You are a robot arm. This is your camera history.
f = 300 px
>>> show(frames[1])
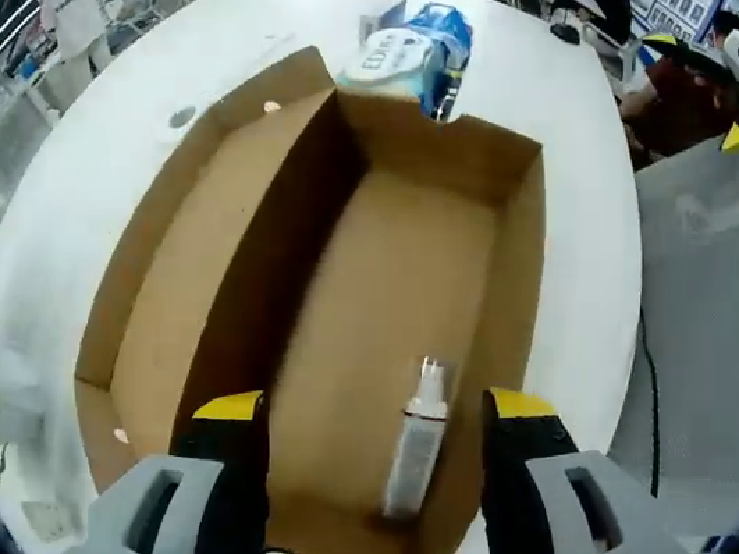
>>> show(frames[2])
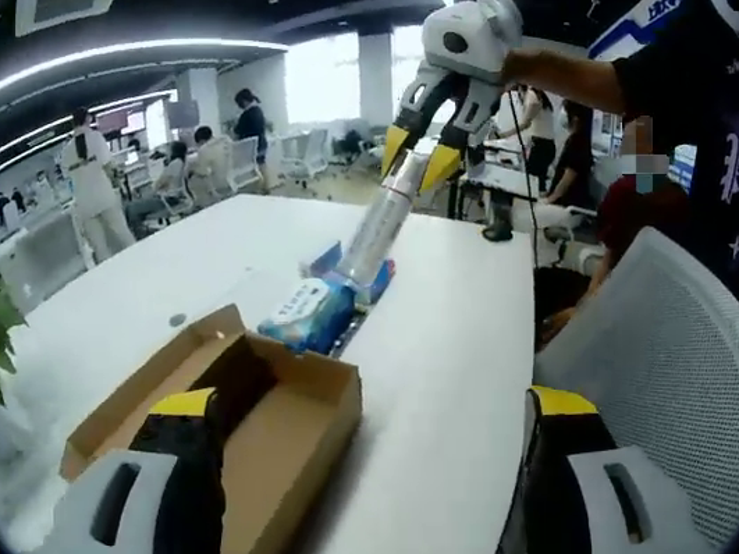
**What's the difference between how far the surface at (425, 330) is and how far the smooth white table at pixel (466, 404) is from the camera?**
12.4 cm.

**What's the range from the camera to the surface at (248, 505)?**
21.8 cm.

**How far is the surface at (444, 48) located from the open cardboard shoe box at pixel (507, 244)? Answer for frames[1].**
24.9 cm.

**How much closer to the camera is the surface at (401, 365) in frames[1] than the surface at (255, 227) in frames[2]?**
64.9 cm.

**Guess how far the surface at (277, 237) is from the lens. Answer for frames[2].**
78.1 cm.

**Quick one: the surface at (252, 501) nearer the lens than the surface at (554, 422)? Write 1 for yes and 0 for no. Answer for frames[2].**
0

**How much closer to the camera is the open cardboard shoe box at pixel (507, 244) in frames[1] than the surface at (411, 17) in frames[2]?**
334.1 cm.

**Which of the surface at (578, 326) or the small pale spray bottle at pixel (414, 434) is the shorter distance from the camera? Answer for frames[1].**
The small pale spray bottle at pixel (414, 434).

